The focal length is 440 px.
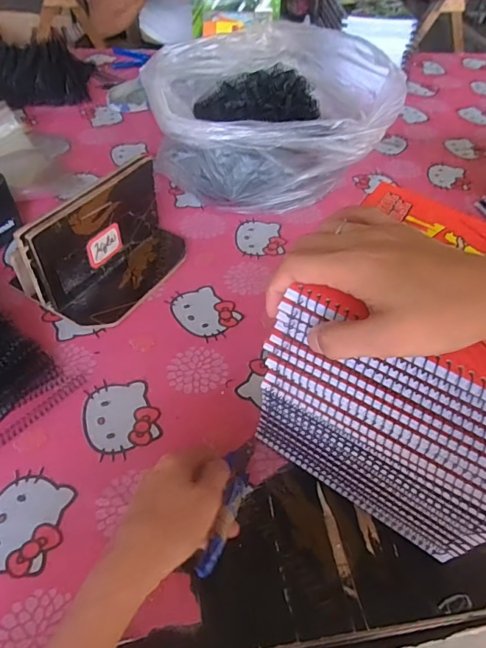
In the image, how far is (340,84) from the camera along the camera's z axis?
0.647m

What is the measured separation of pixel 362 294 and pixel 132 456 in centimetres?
29.5

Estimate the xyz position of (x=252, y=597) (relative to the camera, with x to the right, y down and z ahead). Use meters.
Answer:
(0.008, 0.224, 0.363)

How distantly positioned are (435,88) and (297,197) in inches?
25.96

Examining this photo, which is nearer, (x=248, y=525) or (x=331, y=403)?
(x=331, y=403)

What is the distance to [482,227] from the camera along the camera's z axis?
1.046 feet

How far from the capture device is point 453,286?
0.227 m

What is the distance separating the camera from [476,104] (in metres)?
0.993

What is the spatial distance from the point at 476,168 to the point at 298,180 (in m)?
0.419

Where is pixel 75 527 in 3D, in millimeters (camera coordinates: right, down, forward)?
(-146, 178, 388)

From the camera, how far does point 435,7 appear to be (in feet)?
6.927

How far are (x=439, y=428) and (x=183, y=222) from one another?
0.499 metres

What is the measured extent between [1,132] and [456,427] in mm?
833

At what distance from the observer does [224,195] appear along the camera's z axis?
2.114 feet

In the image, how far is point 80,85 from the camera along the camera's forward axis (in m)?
0.952

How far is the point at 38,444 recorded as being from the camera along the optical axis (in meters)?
0.435

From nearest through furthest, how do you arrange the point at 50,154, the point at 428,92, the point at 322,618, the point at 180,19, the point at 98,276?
the point at 322,618
the point at 98,276
the point at 50,154
the point at 428,92
the point at 180,19

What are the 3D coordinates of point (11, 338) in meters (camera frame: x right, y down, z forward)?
(-0.254, 0.016, 0.487)

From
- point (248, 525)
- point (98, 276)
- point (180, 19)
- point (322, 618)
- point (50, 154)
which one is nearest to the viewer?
point (322, 618)

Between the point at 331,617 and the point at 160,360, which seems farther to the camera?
the point at 160,360

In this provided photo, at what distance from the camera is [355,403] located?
0.993ft

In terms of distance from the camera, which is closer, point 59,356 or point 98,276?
point 59,356

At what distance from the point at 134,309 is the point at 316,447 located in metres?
0.285
